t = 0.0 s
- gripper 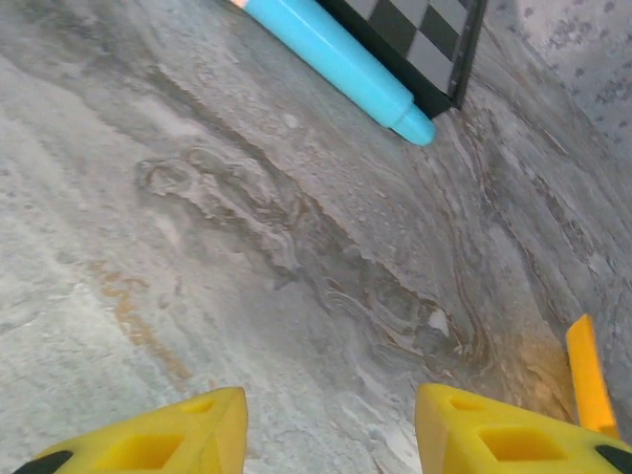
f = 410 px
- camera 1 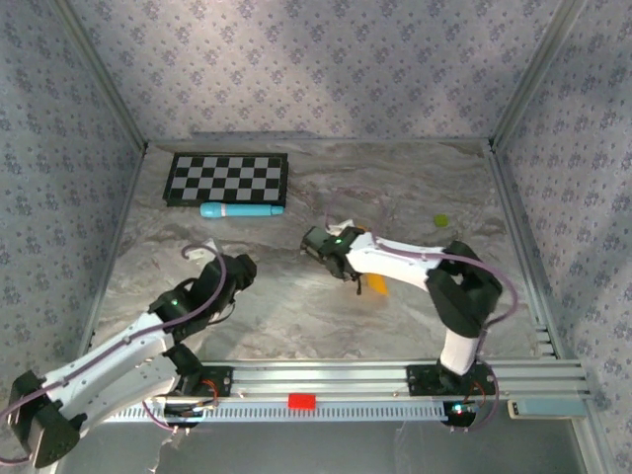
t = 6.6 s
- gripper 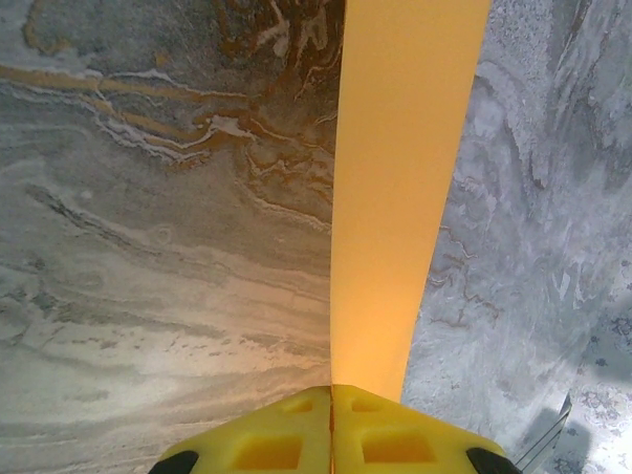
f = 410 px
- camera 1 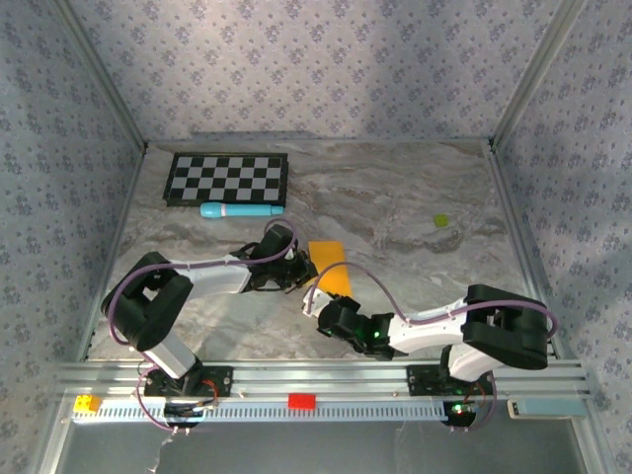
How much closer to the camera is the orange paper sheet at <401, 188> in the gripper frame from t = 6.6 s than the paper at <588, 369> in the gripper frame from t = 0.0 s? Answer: 0.209 meters.
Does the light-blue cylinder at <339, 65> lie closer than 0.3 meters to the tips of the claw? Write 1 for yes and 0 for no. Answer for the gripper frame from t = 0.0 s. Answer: 1
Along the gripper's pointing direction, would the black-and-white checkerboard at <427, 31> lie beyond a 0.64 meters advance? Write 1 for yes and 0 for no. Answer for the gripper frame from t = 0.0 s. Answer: 0
